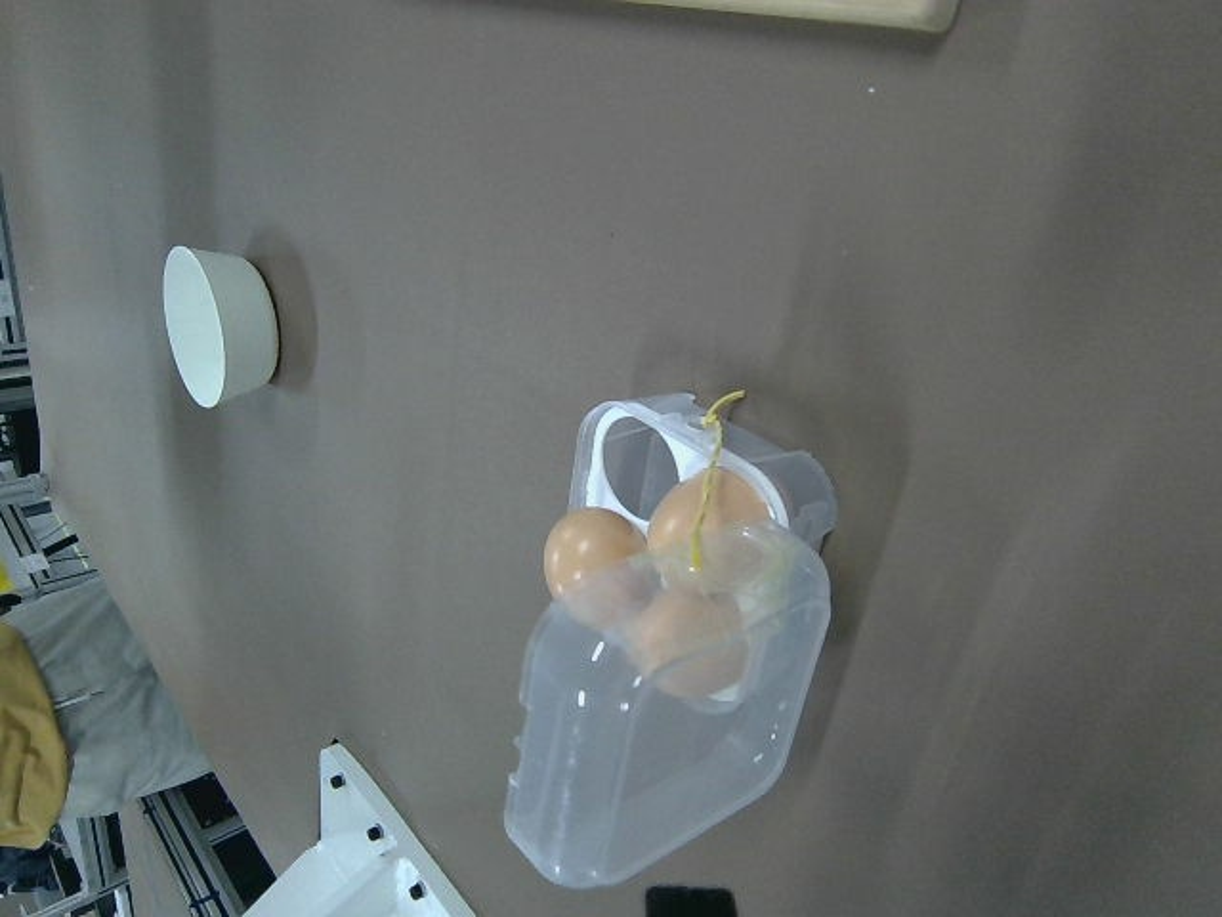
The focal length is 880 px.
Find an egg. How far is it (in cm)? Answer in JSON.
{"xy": [690, 635], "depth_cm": 22.5}
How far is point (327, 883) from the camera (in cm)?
68.3
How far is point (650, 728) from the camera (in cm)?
22.9
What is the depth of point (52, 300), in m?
1.230
